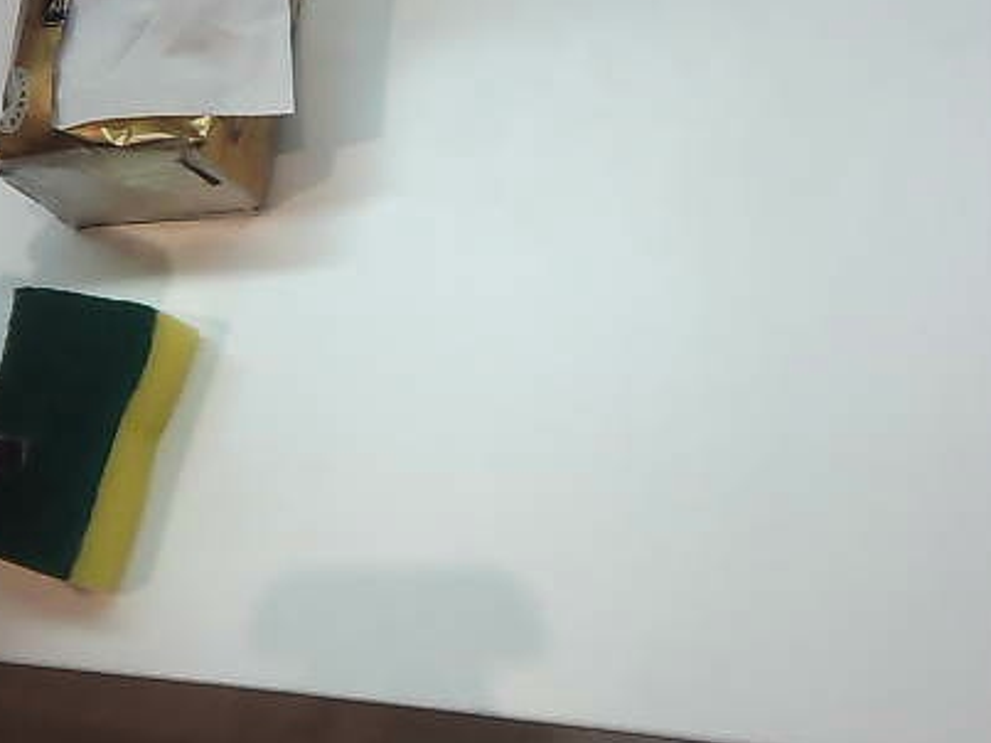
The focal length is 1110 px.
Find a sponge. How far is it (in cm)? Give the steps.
Location: (92, 372)
Endpoints: (26, 563), (113, 302)
Size in pixels = √((113 - 26)² + (563 - 302)²) = 275 px
True size ≈ 10.0 cm
Depth = focal length × true size / size in pixels = 1110 × 10.0 / 275 = 40.4 cm
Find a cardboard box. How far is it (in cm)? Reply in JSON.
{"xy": [141, 168], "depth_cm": 40.5}
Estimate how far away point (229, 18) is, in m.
0.39
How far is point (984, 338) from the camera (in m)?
0.30
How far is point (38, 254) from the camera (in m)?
0.48
